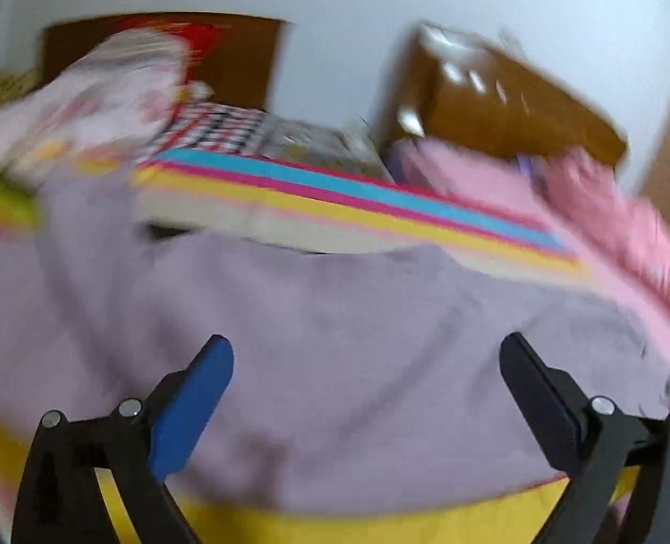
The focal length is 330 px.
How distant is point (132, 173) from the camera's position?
37.5 centimetres

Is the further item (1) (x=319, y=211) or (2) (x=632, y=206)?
(2) (x=632, y=206)

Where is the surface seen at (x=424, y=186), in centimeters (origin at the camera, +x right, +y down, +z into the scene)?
(30.9, -29.5, 108.5)

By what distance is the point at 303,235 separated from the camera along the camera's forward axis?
0.358 meters

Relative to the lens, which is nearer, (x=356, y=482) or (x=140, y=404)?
(x=140, y=404)

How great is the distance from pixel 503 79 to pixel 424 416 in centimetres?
170.8

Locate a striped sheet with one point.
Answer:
(347, 536)

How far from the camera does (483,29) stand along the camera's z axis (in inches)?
47.46

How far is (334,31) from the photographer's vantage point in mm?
1212

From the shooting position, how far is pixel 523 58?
129.2cm

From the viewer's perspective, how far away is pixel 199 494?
0.141 metres

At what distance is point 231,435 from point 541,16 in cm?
212.1

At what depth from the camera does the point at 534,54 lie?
4.174 ft

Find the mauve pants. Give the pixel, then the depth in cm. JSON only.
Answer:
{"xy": [325, 339], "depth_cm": 25.2}

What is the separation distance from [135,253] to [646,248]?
136.0 centimetres

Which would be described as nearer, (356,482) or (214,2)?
(356,482)

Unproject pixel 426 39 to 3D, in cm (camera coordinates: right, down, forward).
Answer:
(39.9, -106.1, 118.8)

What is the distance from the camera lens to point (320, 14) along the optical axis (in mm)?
1155

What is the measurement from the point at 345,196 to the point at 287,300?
9.42 inches
